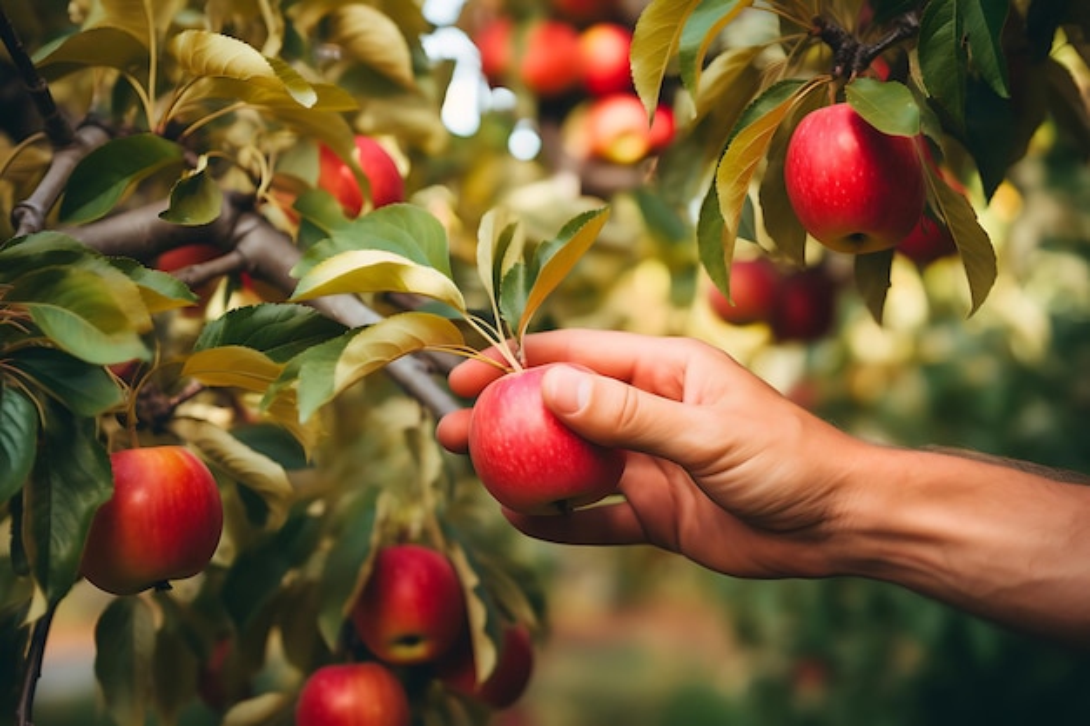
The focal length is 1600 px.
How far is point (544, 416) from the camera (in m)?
0.678
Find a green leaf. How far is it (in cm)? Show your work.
Location: (63, 500)
Endpoints: (47, 599), (77, 418)
Size in pixels = sqrt((77 - 47)^2 + (599 - 418)^2) = 183 px
True size: about 7.1 cm
Depth = focal length * true size / size in pixels = 1600 * 7.1 / 183 = 62.1 cm
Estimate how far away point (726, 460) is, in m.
0.701
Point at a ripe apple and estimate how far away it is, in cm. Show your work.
Location: (535, 451)
Endpoints: (477, 401), (598, 500)
Size in pixels = sqrt((598 - 477)^2 + (500 - 401)^2) = 156 px
True size: about 6.7 cm
Depth = focal length * true size / size in pixels = 1600 * 6.7 / 156 = 68.7 cm
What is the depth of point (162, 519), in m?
0.679
